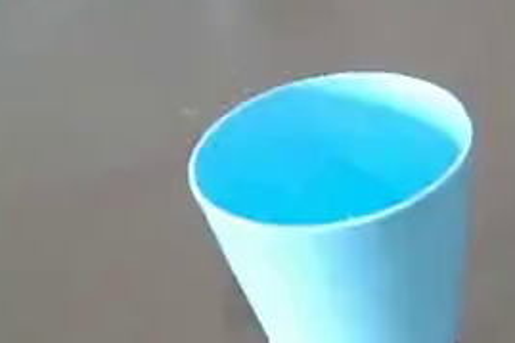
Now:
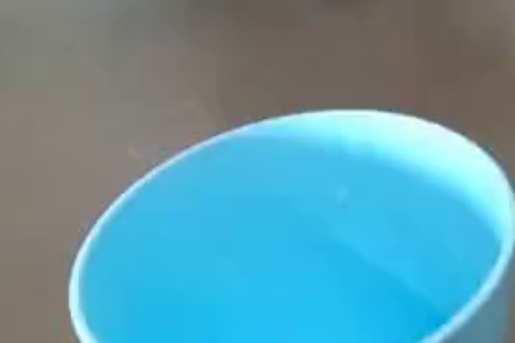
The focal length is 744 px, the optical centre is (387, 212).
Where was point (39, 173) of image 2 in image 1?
[119, 128]
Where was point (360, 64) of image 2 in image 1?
[378, 47]
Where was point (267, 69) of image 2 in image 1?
[301, 50]
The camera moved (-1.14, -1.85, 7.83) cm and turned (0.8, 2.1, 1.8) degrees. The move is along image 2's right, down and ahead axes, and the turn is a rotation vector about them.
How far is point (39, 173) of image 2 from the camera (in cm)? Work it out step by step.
Same point in image 1: (119, 128)
Lens distortion: small
Corrected for the turn = (119, 128) rotated by (-0.8, -2.1, -1.8) degrees = (86, 146)
Shift in x = 86 - 39 = 47 px
Pixels from centre = 86 - 387 = -301 px
Depth = (focal length * move right - pixels from centre * move ahead) / shift = (744 * (-1.14) - (-301) * 7.83) / 47 = (-848.16 - (-2356.83)) / 47 = 1508.67 / 47 = 32.1 cm
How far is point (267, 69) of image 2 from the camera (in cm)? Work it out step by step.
Same point in image 1: (301, 50)
Lens distortion: small
Corrected for the turn = (301, 50) rotated by (-0.8, -2.1, -1.8) degrees = (269, 63)
Shift in y = 63 - 69 = -6 px, too small to triangulate
Depth by eye ≈ 37.5 cm
